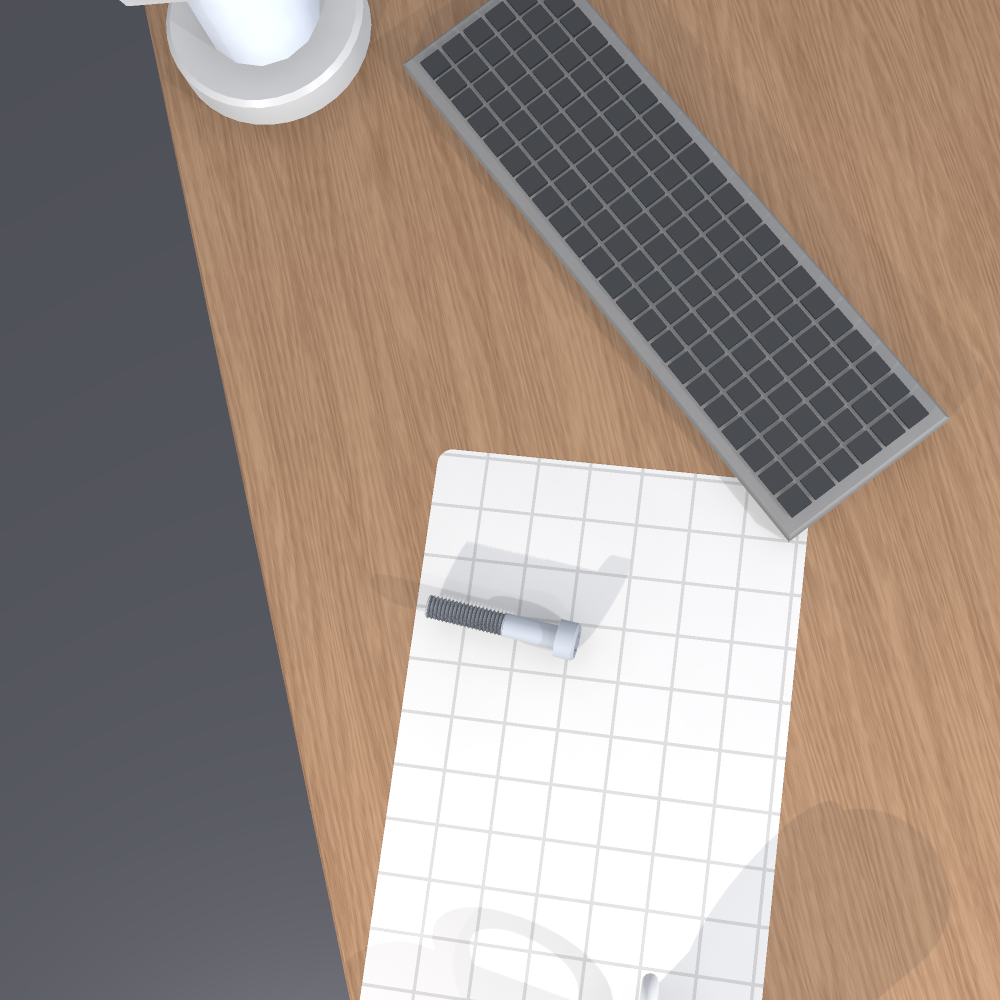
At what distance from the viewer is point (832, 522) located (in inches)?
41.45

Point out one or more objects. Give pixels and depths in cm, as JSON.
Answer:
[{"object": "keyboard", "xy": [678, 254], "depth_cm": 108.8}]

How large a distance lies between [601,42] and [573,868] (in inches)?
22.10

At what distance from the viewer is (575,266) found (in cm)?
109.8

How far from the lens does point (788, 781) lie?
1022 millimetres

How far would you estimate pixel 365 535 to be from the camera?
109.2cm

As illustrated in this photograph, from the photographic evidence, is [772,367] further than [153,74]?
No

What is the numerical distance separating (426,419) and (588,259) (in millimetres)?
154

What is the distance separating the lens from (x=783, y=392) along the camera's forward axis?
3.471 ft

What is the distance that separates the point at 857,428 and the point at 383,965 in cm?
45.8

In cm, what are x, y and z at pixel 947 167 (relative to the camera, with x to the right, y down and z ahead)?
(30.2, -22.4, 109.4)

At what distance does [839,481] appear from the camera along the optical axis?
1041 mm

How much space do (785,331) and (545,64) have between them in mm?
255

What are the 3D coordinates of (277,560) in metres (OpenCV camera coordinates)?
(-0.150, 0.041, 1.096)

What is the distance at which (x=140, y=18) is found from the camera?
6.522 ft

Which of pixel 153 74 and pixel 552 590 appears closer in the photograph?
pixel 552 590

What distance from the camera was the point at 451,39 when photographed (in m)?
1.143

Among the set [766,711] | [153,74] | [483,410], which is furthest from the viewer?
[153,74]
